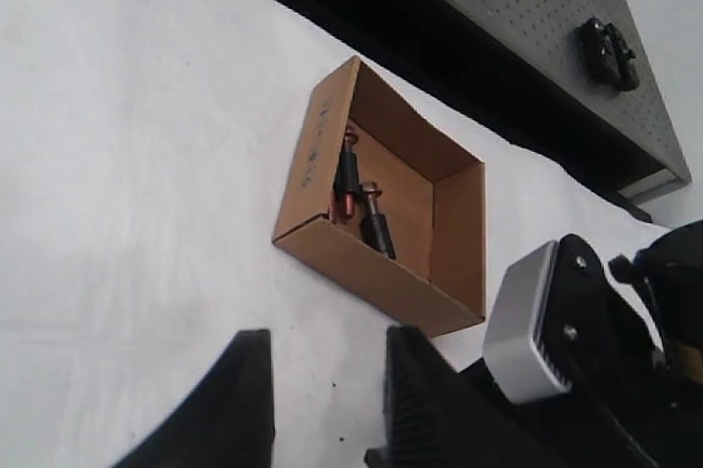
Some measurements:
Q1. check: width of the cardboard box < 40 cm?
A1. Yes.

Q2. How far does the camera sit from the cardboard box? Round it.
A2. Around 40 cm.

